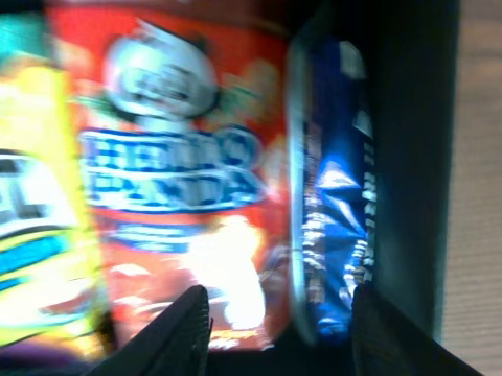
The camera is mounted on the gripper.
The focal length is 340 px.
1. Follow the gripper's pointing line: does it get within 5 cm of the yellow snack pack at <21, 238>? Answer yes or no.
No
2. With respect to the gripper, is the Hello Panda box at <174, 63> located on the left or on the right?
Going by the photo, left.
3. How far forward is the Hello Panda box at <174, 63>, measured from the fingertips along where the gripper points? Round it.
Around 0.03 m to go.
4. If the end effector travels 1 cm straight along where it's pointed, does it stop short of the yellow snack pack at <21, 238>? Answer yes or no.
Yes
